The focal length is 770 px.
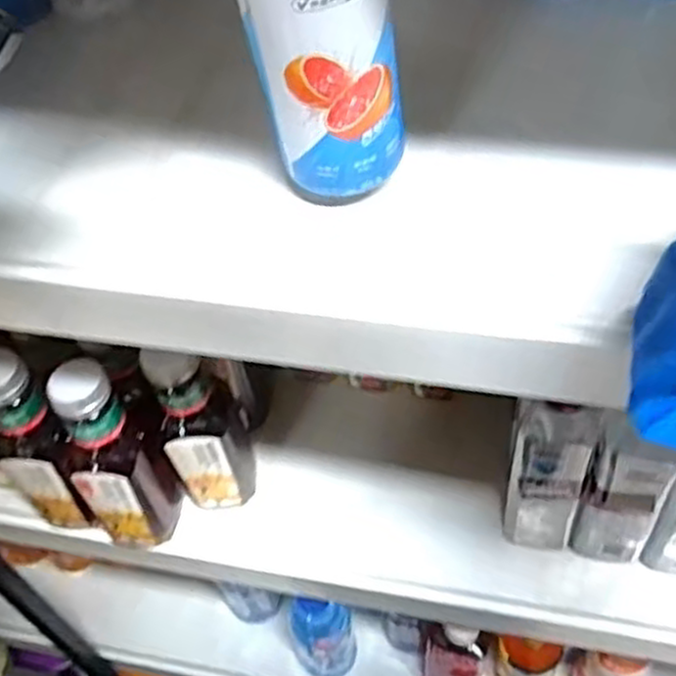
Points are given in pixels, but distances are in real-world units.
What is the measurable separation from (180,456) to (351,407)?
18.7 cm

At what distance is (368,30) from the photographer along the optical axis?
0.320m

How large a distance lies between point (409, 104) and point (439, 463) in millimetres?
373

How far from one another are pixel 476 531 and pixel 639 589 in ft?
0.441

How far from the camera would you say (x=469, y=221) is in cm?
42.1

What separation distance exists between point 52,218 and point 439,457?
421 millimetres

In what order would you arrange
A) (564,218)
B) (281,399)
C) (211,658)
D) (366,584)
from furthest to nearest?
(211,658)
(281,399)
(366,584)
(564,218)

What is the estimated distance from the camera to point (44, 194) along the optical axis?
0.440 meters

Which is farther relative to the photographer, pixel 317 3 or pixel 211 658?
pixel 211 658

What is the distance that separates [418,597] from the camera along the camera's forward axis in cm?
66.8

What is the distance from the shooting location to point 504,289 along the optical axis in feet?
1.310

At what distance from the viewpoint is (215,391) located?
607 millimetres

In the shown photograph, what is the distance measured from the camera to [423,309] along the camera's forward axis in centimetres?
40.3

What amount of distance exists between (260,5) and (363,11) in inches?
1.68

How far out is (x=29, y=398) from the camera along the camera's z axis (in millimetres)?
583

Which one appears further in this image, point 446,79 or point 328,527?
point 328,527

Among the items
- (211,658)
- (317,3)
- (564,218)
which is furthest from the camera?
(211,658)

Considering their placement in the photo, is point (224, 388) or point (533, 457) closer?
point (533, 457)

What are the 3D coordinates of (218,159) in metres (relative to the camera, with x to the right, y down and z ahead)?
(-0.069, -0.104, 0.444)

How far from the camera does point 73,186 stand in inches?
17.30

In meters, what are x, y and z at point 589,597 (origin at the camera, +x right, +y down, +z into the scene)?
(0.199, 0.204, 0.622)

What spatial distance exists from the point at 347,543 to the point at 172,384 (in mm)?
234

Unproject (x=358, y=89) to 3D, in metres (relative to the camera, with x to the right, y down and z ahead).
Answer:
(0.009, -0.113, 0.341)
